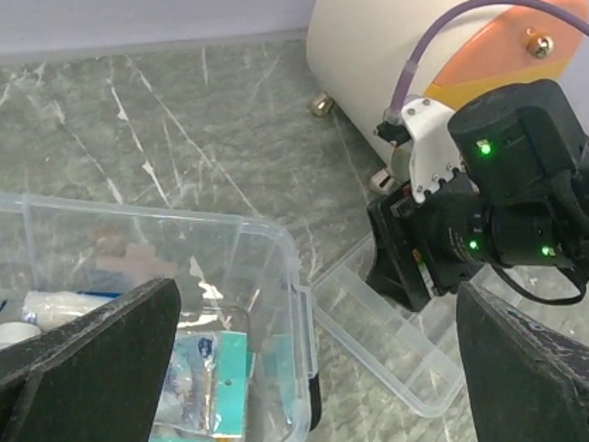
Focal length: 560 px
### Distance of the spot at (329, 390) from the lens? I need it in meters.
The camera is 0.464 m from the spot at (329, 390).

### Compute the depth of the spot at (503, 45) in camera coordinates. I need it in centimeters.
Roughly 46.2 cm.

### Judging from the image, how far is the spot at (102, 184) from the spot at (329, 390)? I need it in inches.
Straight line: 11.0 in.

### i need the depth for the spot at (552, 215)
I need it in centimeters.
34.3 cm or so.

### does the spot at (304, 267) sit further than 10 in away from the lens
yes

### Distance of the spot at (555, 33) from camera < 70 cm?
yes

